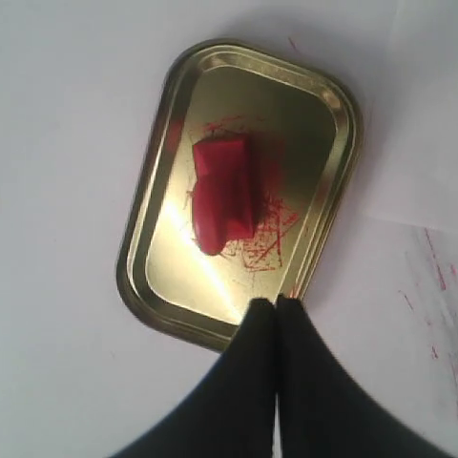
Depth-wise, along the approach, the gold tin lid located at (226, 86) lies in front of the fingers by 0.104 m.
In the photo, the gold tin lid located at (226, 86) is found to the left of the gripper.
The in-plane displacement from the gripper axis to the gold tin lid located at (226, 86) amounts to 0.019 m to the left and 0.050 m up.
